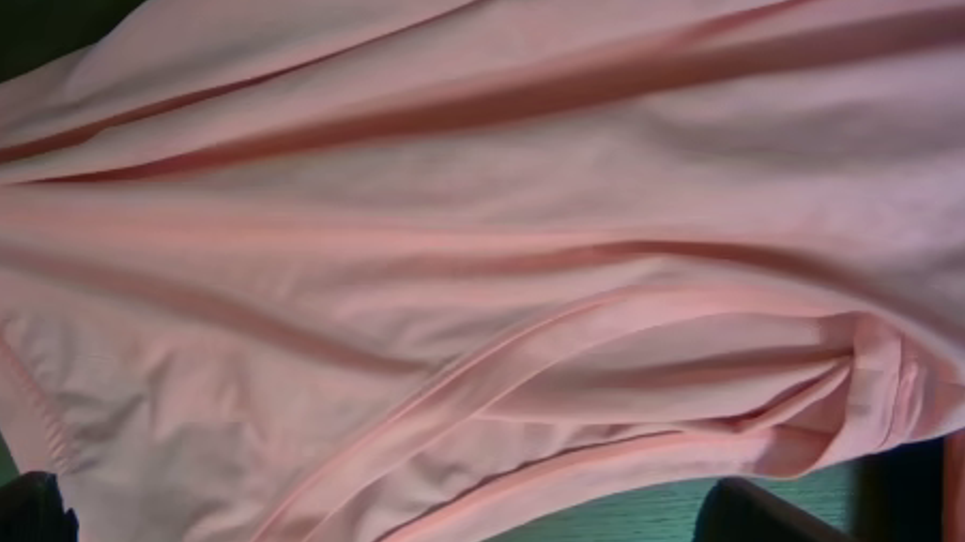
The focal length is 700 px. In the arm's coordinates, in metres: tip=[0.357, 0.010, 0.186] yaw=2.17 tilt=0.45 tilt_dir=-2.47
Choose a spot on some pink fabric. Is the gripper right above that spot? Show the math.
Pink fabric: pixel (531, 206)
Spot straight below the gripper: (399, 349)
Error right in the picture ≈ 0.054 m
Error up in the picture ≈ 0.060 m
Picture right, in the arm's axes = (cos(yaw), sin(yaw)) = (cos(2.17), sin(2.17)) = (-0.564, 0.826)
Picture up, in the arm's axes = (-sin(yaw), cos(yaw)) = (-0.826, -0.564)
Move = error right × picture right + error up × picture up = 0.054 × (-0.564, 0.826) + 0.060 × (-0.826, -0.564) = (-0.080, 0.011) m
Goal = tip + move = (0.357, 0.010) + (-0.080, 0.011) = (0.277, 0.021) m
Length of the move = √((-0.080)² + 0.011²) = 0.081 m
Lined up (within 0.02 m)? 0.081 ≥ 0.02, so no
